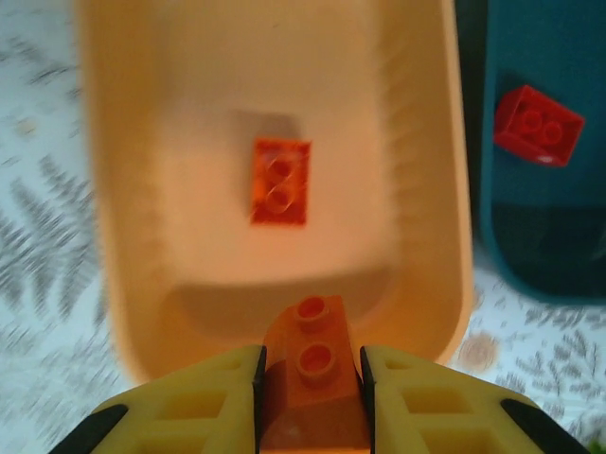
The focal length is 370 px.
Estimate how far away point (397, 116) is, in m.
0.219
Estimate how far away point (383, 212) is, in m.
0.231
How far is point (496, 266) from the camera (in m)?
0.178
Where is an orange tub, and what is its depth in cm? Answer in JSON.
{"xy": [192, 79], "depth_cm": 21.1}
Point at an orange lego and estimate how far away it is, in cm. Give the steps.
Position in the image: (280, 161)
Endpoints: (277, 223), (282, 140)
Span in pixels = √((282 - 277)² + (223 - 140)²) = 83 px
Real span ≈ 4.5 cm
Depth = focal length × real span / span in pixels = 370 × 4.5 / 83 = 20.1 cm
